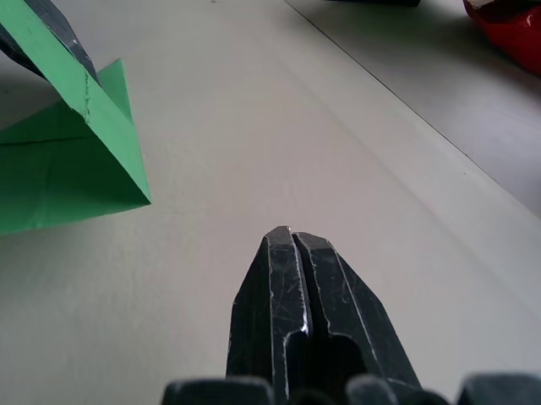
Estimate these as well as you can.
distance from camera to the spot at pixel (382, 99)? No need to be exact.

229 millimetres

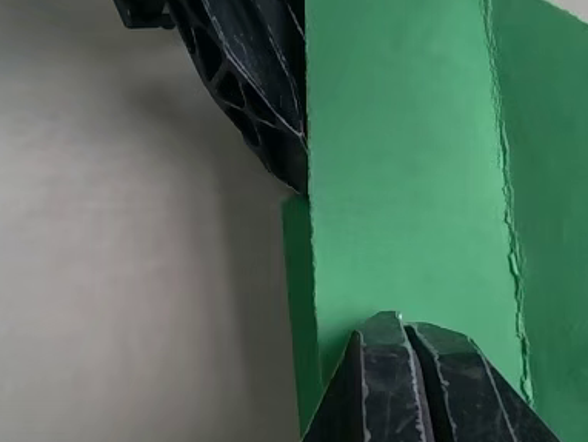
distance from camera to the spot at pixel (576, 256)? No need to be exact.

120 millimetres

